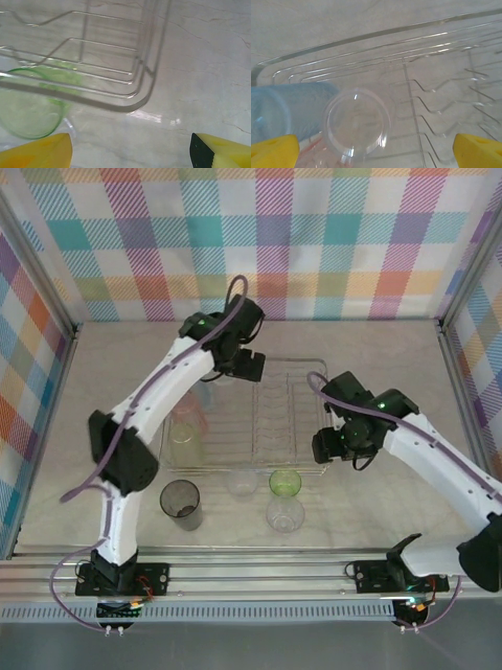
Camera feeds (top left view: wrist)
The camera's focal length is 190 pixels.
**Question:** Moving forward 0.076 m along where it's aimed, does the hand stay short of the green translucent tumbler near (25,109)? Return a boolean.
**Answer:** True

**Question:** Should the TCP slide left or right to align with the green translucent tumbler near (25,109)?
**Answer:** Left!

